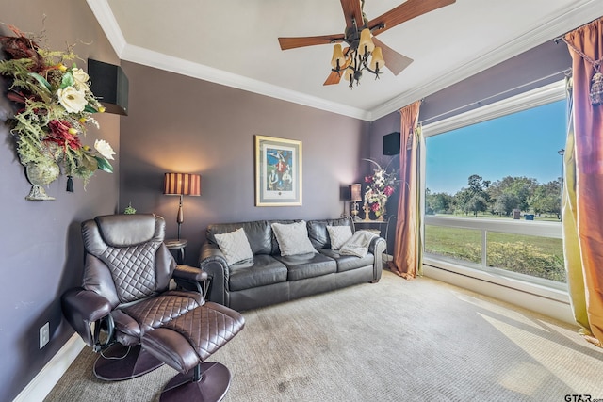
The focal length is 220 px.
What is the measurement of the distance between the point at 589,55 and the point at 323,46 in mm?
2428

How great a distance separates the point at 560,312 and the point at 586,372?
2.95 ft

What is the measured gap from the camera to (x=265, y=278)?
246 cm

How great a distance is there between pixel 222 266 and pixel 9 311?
1341mm

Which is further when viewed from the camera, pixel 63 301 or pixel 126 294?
pixel 126 294

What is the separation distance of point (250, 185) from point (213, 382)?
242cm

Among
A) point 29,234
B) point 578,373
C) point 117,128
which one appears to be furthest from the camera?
point 117,128

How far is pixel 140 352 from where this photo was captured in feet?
5.37

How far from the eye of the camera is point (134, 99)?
2717 millimetres

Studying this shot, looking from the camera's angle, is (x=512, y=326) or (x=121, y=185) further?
(x=121, y=185)

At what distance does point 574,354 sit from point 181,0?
173 inches

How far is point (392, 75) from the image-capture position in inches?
124

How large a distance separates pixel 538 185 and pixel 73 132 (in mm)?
4263

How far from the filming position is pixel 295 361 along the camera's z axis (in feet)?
5.49

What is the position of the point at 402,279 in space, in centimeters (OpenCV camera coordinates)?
(157, 121, 344)

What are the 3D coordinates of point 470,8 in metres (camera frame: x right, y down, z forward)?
(1.56, -1.77, 2.05)

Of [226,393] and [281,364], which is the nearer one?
[226,393]

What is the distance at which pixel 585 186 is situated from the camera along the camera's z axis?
195 cm

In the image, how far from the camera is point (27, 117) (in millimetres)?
1193

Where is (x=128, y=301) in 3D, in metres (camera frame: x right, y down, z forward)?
(-1.39, 0.81, 1.78)

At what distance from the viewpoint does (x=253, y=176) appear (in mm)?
3436

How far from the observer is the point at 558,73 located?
2232 millimetres

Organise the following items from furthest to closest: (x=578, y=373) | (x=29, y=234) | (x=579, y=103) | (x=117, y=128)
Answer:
1. (x=117, y=128)
2. (x=579, y=103)
3. (x=578, y=373)
4. (x=29, y=234)
